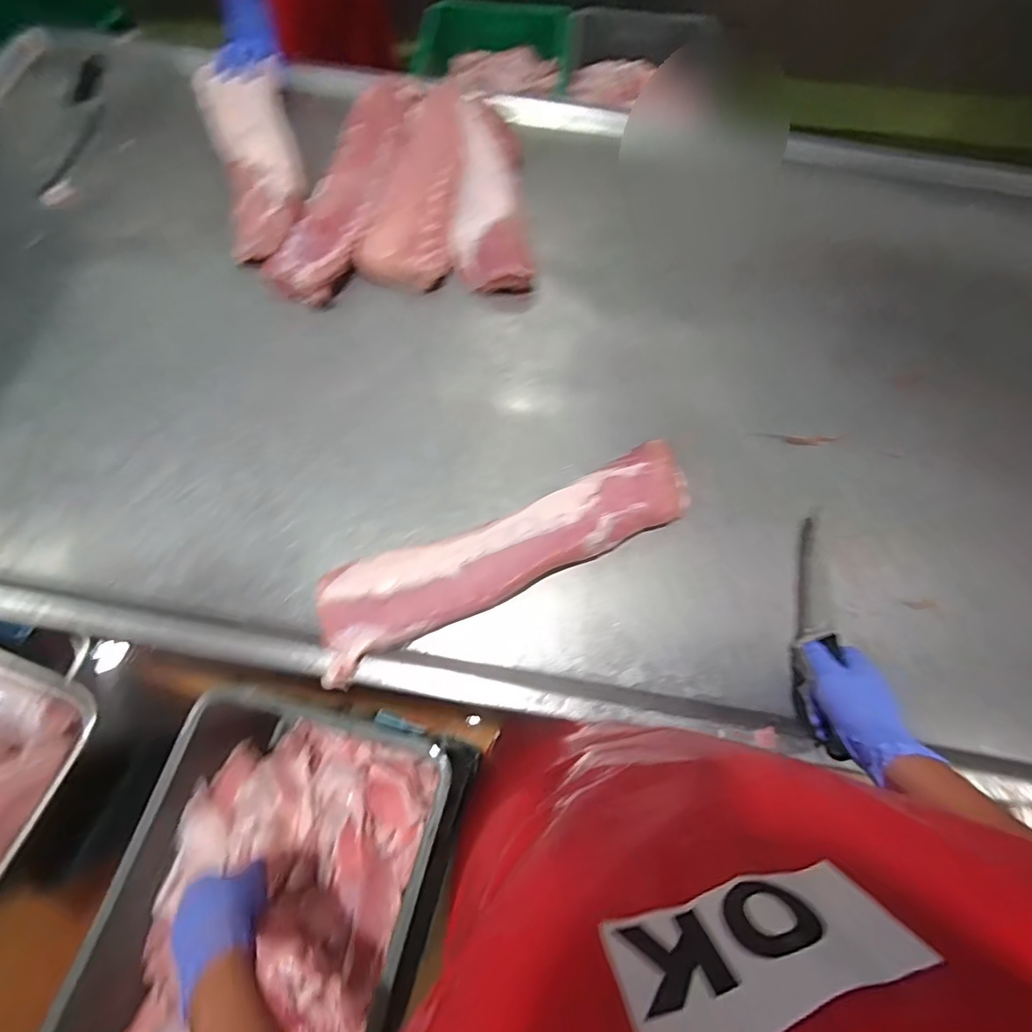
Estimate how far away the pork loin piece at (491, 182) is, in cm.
92.4
